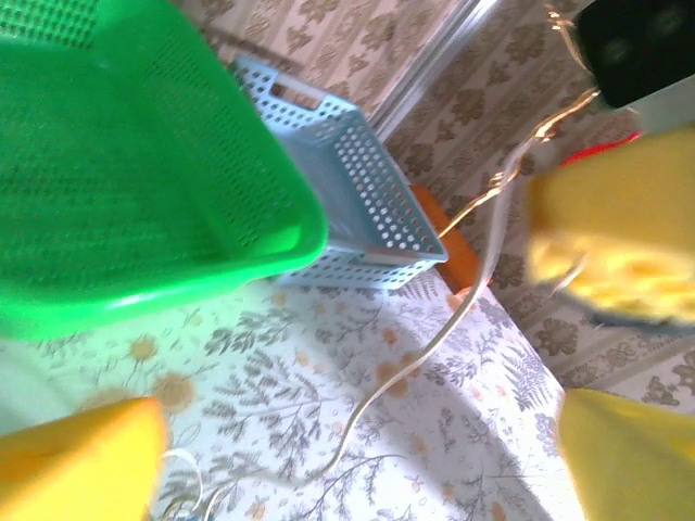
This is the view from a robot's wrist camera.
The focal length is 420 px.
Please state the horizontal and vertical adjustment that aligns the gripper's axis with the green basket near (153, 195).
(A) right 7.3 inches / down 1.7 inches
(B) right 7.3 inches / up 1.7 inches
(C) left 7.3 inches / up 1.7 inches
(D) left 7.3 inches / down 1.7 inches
D

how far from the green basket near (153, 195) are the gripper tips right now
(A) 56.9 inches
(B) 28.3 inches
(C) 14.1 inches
C

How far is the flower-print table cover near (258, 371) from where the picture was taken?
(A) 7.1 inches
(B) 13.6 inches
B

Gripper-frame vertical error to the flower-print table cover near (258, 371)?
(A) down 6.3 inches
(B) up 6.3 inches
A

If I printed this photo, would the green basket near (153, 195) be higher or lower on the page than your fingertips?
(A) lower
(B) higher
B

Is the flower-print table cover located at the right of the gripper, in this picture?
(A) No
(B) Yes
A

